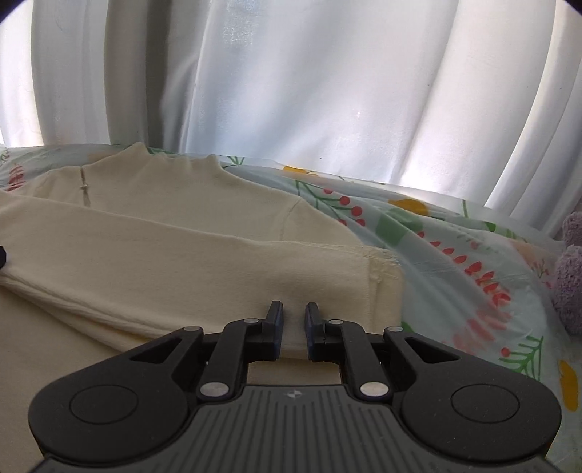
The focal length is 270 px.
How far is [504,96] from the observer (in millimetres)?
265

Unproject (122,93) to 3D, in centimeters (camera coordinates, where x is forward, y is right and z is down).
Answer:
(30.0, -25.7, -22.7)

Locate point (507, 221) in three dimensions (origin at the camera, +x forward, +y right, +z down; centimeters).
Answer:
(36.1, 36.8, -4.2)

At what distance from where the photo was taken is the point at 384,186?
37.7 centimetres

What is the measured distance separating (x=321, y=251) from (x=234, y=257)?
57 mm

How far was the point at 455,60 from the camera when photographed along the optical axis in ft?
0.841

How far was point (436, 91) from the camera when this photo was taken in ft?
0.974

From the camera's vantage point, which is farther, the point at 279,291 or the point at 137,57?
the point at 137,57

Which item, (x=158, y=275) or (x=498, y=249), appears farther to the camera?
(x=498, y=249)

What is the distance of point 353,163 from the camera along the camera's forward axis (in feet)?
1.315

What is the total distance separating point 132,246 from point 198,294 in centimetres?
7.4

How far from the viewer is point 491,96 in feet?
0.895

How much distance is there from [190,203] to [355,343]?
219 millimetres

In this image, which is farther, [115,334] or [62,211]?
[62,211]

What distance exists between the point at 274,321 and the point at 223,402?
0.052 metres

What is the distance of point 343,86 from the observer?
1.041 feet

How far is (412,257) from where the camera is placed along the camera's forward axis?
248 millimetres

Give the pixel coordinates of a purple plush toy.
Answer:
(571, 277)
